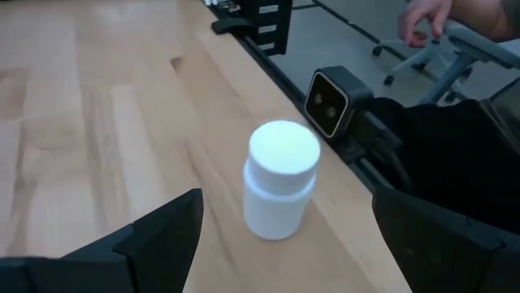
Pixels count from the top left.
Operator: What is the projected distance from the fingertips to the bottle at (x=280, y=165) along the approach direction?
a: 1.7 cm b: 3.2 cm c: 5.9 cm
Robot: a
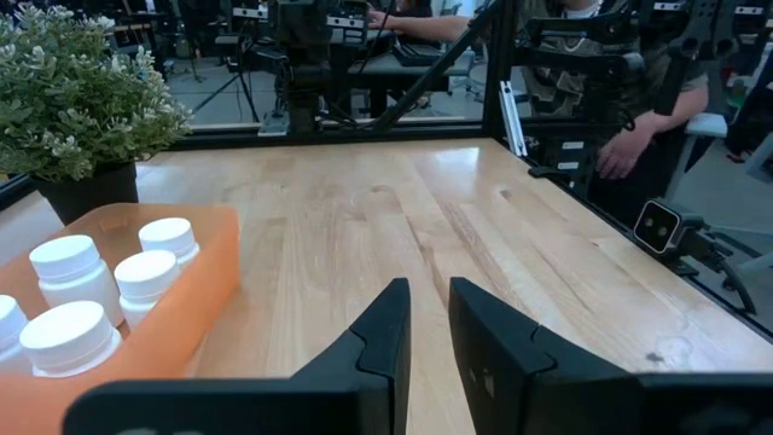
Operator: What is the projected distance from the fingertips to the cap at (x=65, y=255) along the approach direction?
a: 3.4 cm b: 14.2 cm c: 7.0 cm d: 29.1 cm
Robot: b
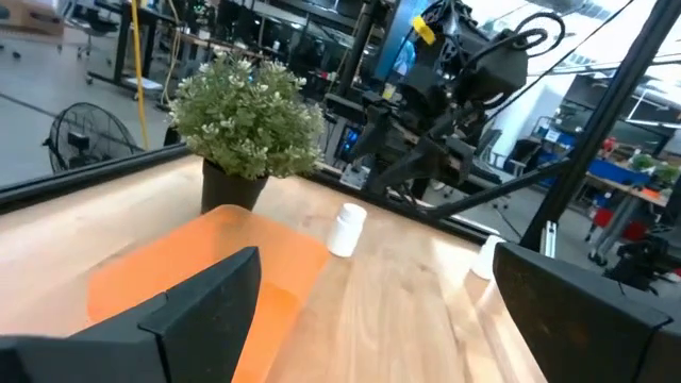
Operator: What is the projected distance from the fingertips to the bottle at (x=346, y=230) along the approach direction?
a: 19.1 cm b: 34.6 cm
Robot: b
